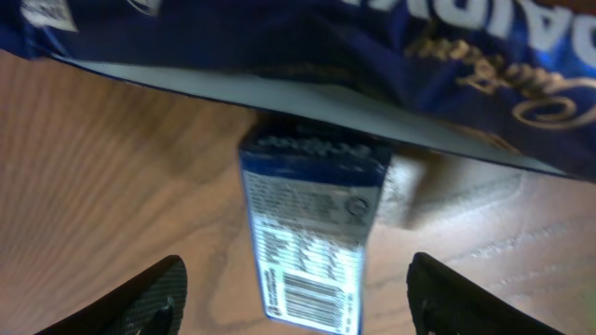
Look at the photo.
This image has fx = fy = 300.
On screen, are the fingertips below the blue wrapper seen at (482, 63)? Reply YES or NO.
YES

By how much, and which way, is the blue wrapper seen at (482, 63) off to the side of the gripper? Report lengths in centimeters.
right: 3.1 centimeters

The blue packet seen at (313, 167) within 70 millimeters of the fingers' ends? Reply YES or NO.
YES

